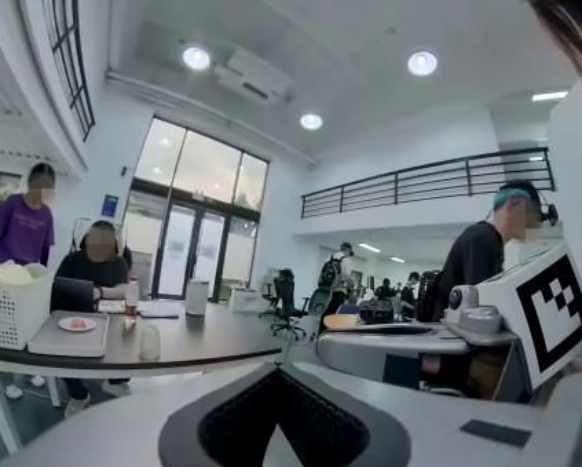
What depth does the camera see the spot at pixel (234, 84) at?
Options: 2.2 metres | 7.9 metres | 1.2 metres | 4.2 metres
=> 4.2 metres
What's the range from the camera to the spot at pixel (244, 234)?
Options: 1.9 metres | 3.9 metres | 5.5 metres | 2.7 metres
=> 5.5 metres
In terms of distance to the camera, which is greater: the spot at pixel (205, 247) or the spot at pixel (271, 226)?
Options: the spot at pixel (205, 247) | the spot at pixel (271, 226)
=> the spot at pixel (271, 226)
Range to the spot at pixel (329, 193)?
Options: 3.0 metres | 5.8 metres | 11.1 metres | 21.3 metres
=> 5.8 metres
Is it more than 2 metres from the camera to the spot at pixel (164, 312)?
Options: No | Yes
=> No
depth from camera for the spot at pixel (363, 175)
Options: 5.0 metres | 9.4 metres
=> 5.0 metres
